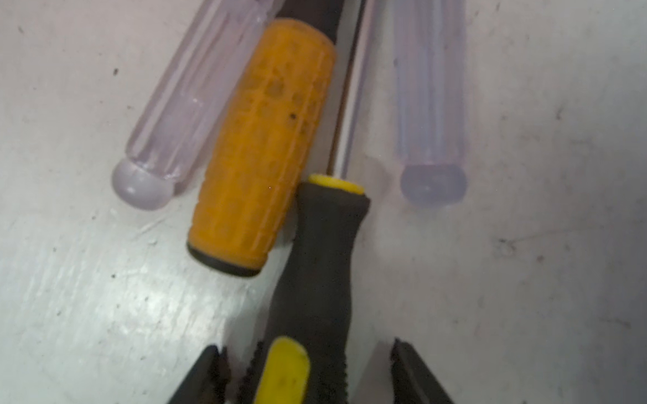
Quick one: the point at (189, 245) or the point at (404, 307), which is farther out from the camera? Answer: the point at (404, 307)
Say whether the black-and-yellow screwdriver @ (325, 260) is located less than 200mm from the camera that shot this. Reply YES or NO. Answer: YES
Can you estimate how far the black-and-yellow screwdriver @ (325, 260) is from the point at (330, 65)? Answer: 43mm
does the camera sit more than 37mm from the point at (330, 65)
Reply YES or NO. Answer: YES
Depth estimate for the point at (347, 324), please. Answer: 89mm
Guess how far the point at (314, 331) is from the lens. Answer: 85mm
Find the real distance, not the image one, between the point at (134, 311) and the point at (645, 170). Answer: 140mm
